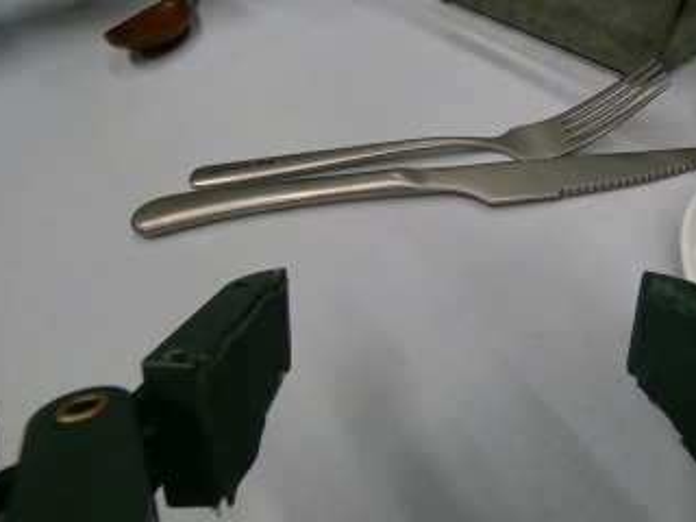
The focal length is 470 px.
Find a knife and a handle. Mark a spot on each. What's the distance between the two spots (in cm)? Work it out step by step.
Knife: at (510, 181), depth ≈ 17.3 cm
Handle: at (175, 212), depth ≈ 18.3 cm
Gap in the image plane ≈ 12.9 cm
Depth gap = 18.3 − 17.3 = 1.0 cm
Distance = √(gap in the image plane² + depth gap²) = √(12.9² + 1.0²) = 12.9 cm
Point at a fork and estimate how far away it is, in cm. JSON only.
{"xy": [542, 140], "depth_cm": 18.6}
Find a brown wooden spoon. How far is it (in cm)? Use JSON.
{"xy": [155, 27], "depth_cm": 27.8}
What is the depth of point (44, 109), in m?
0.254
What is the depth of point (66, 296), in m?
0.168
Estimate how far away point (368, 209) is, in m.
0.177
